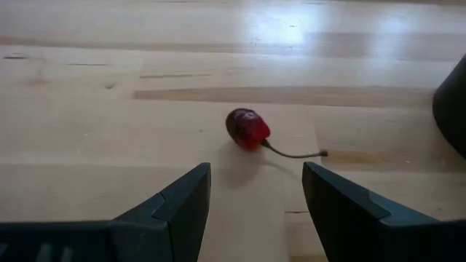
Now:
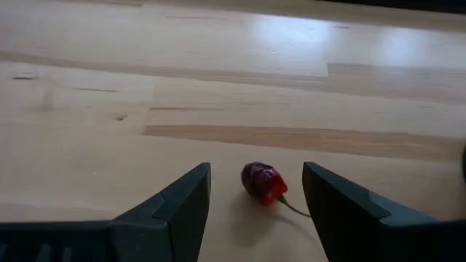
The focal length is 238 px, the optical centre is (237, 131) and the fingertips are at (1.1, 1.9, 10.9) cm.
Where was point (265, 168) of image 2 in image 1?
[247, 112]
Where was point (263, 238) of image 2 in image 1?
[250, 181]
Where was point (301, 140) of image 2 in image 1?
[283, 96]
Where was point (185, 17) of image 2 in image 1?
[171, 1]
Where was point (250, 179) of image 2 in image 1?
[233, 122]
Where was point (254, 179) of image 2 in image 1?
[237, 122]
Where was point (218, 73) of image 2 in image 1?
[203, 46]
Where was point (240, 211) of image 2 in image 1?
[227, 157]
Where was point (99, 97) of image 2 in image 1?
[89, 70]
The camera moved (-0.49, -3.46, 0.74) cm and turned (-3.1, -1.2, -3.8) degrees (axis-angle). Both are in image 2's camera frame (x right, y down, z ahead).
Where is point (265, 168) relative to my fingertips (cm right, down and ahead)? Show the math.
In image 1: (247, 112)
Lens distortion: small
With the camera's turn undone = (247, 112) rotated by (3.1, 1.2, 3.8) degrees = (254, 100)
Parallax in y = 100 - 168 = -68 px
Pixels from centre = 100 - 131 = -31 px
Depth = (focal length * move down - pixels from centre * move ahead) / parallax = (238 * (-3.46) - (-31) * 0.74) / (-68) = (-823.48 - (-22.94)) / (-68) = -800.54 / (-68) = 11.8 cm
Right of the camera = (x - centre x) * depth / focal length = (265 - 237) * 11.8 / 238 = 1.4 cm
Down from the camera = (y - centre y) * depth / focal length = (168 - 131) * 11.8 / 238 = 1.8 cm
From the fingertips = (right, down, depth) - fingertips = (1.4, 1.8, 11.8) - (1.1, 1.9, 10.9) = (0.3, -0.1, 0.9) cm
Between the fingers? maybe
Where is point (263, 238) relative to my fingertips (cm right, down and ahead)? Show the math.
In image 1: (250, 181)
Lens distortion: small
With the camera's turn undone = (250, 181) rotated by (3.1, 1.2, 3.8) degrees = (252, 169)
Parallax in y = 169 - 238 = -69 px
Pixels from centre = 169 - 131 = 38 px
Depth = (focal length * move down - pixels from centre * move ahead) / parallax = (238 * (-3.46) - 38 * 0.74) / (-69) = (-823.48 - 28.12) / (-69) = -851.6 / (-69) = 12.3 cm
Right of the camera = (x - centre x) * depth / focal length = (263 - 237) * 12.3 / 238 = 1.3 cm
Down from the camera = (y - centre y) * depth / focal length = (238 - 131) * 12.3 / 238 = 5.5 cm
From the fingertips = (right, down, depth) - fingertips = (1.3, 5.5, 12.3) - (1.1, 1.9, 10.9) = (0.2, 3.6, 1.4) cm
Between the fingers? no
